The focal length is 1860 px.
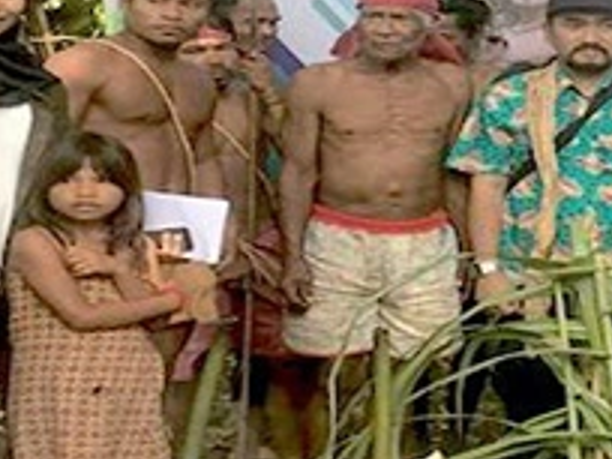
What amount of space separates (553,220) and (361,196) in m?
0.55

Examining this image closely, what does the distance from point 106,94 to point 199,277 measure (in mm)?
511

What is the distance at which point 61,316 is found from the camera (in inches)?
159

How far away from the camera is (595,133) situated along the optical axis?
467 centimetres

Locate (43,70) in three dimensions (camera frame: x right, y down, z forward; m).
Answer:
(-0.60, -0.37, 4.33)

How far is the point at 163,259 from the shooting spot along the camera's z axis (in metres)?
4.36

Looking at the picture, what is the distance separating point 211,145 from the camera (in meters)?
4.97

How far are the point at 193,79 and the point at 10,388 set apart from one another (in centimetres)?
105

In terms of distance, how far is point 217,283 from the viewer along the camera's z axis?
499 cm

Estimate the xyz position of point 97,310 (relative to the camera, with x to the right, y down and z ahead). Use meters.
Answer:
(-0.45, 0.17, 4.06)

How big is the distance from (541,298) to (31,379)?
134 centimetres

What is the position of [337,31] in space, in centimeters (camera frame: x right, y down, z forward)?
(9, -58, 545)

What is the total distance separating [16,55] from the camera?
4243 millimetres

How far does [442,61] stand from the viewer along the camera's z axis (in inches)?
204

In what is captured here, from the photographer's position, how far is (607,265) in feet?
10.1

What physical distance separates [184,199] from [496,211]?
2.82ft

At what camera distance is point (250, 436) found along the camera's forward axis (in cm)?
600

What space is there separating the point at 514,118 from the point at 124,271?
3.77 ft
